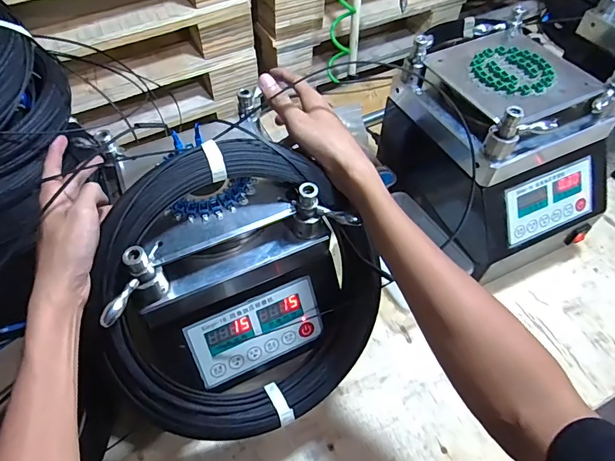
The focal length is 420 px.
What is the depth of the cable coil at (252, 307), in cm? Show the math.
Edges: (234, 139), (234, 439)
Actual size ≈ 31.0 cm
Size in pixels = 439 − 139 = 300 px
Distance from the camera = focal length × actual size / size in pixels = 420 × 31.0 / 300 = 43.4 cm
